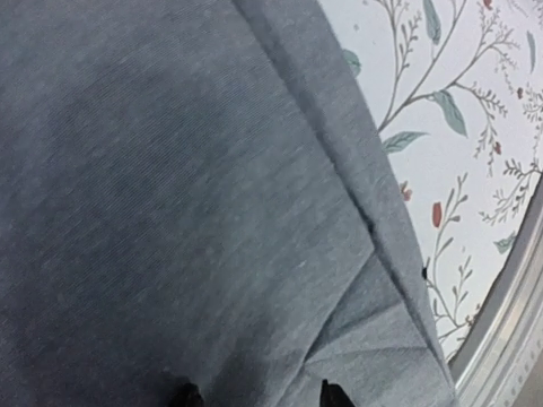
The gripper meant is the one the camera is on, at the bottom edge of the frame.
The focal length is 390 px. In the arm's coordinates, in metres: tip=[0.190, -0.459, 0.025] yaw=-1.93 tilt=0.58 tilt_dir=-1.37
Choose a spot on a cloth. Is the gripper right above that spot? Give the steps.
Cloth: pixel (152, 204)
Where the gripper would land: (246, 383)
Gap right in the picture ≈ -0.022 m
Gap up in the picture ≈ 0.053 m
Picture right, in the arm's axes = (cos(yaw), sin(yaw)) = (cos(-1.93), sin(-1.93)) = (-0.352, -0.936)
Picture up, in the arm's axes = (-sin(yaw), cos(yaw)) = (0.936, -0.352)
Move = gap right · picture right + gap up · picture up = -0.022 · (-0.352, -0.936) + 0.053 · (0.936, -0.352) = (0.057, 0.002) m
Target = tip + move = (0.190, -0.459) + (0.057, 0.002) = (0.247, -0.457) m
Length of the move = √(0.057² + 0.002²) = 0.057 m
Lined up (within 0.02 m)? 0.057 ≥ 0.02, so no
